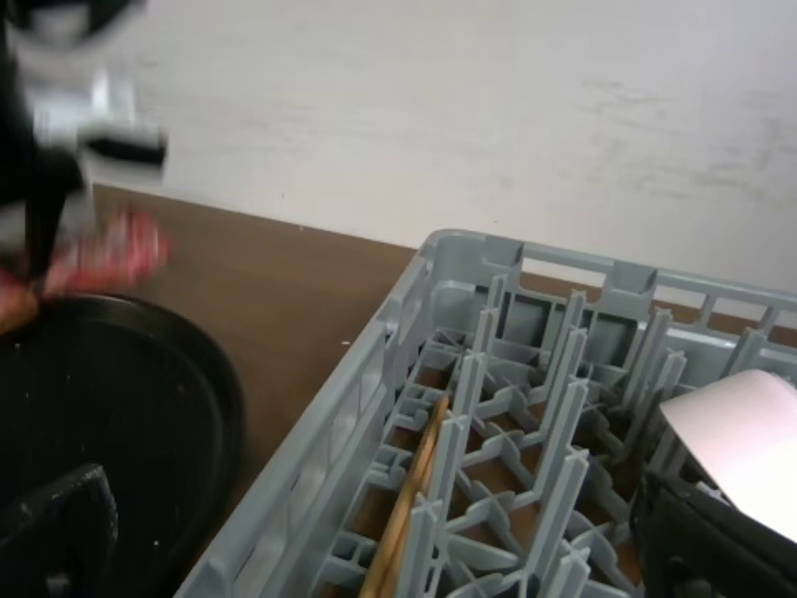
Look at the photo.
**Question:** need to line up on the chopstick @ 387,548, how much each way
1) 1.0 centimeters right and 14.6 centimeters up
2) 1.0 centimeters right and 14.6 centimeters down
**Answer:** 2

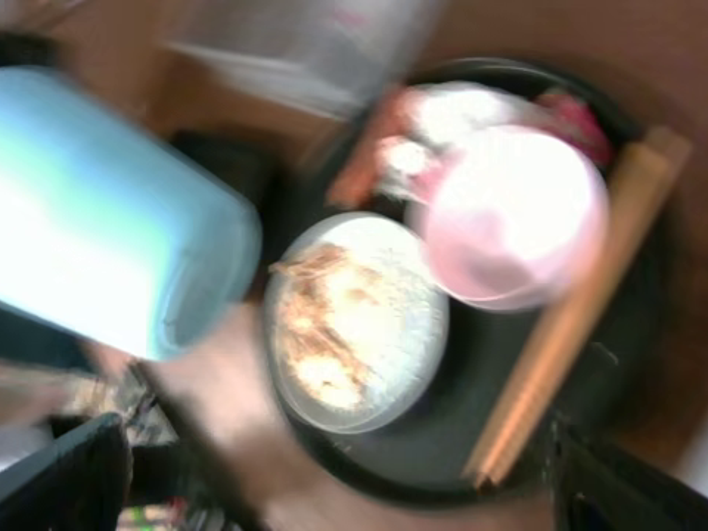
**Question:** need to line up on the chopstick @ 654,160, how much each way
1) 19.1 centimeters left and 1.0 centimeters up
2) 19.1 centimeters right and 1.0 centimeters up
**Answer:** 2

